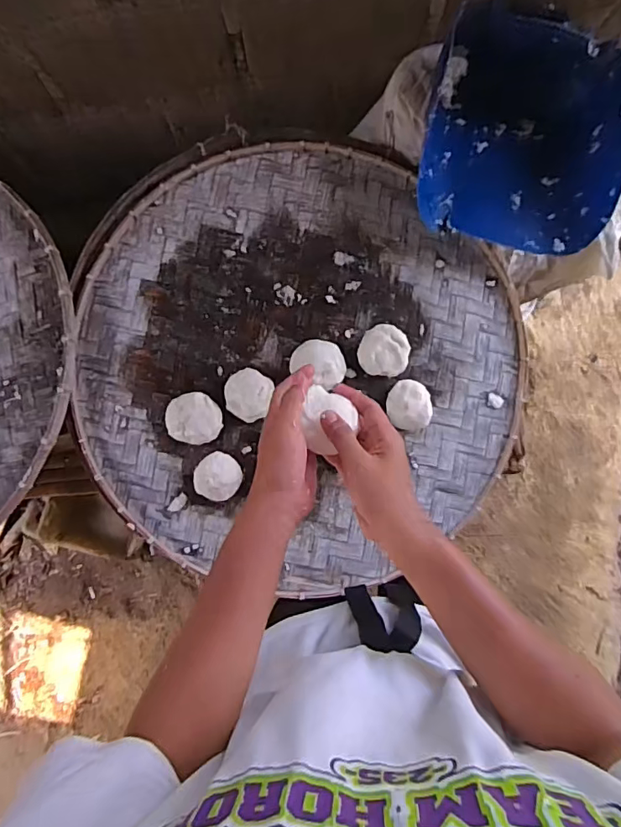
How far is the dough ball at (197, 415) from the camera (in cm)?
78.6
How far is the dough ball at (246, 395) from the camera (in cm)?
79.0
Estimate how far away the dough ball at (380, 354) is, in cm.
78.0
